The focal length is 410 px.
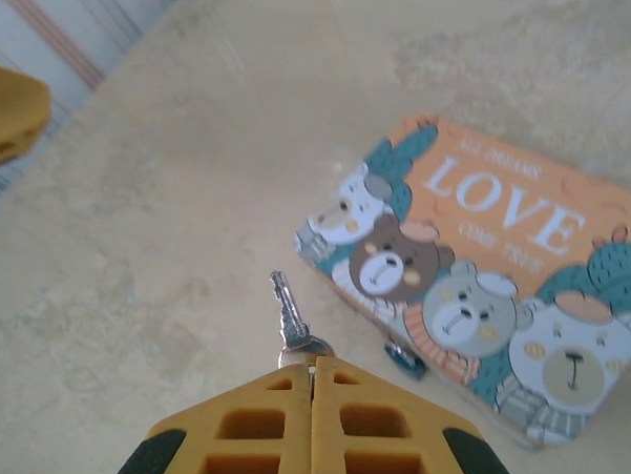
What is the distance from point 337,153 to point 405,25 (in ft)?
0.594

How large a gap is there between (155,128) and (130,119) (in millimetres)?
61

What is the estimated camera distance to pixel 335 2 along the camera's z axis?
0.517 meters

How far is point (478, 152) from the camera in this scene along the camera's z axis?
0.247 m

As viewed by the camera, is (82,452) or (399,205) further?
(82,452)

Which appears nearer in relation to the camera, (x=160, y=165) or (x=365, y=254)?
(x=365, y=254)

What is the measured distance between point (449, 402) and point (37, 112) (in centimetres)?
26.1

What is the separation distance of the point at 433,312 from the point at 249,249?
197mm

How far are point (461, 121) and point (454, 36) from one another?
11.7 cm

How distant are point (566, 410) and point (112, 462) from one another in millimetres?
306

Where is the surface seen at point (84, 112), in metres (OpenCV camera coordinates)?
(-0.340, -0.182, 0.598)

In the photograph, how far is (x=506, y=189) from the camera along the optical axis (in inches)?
9.02

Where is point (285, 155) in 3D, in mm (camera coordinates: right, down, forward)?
(-30, -81, 409)

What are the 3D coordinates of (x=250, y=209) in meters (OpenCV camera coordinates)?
(-0.061, -0.026, 0.389)

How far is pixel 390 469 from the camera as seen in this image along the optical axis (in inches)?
2.40

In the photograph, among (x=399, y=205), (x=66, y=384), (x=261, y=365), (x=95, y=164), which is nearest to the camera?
(x=399, y=205)

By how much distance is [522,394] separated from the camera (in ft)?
0.588

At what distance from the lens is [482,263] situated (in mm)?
214

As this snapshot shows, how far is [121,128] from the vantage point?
0.540m

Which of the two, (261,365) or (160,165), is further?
(160,165)

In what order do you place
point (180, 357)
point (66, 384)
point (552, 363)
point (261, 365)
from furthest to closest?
point (66, 384) → point (180, 357) → point (261, 365) → point (552, 363)

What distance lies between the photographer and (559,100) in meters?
0.333

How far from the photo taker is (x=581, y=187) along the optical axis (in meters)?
0.215
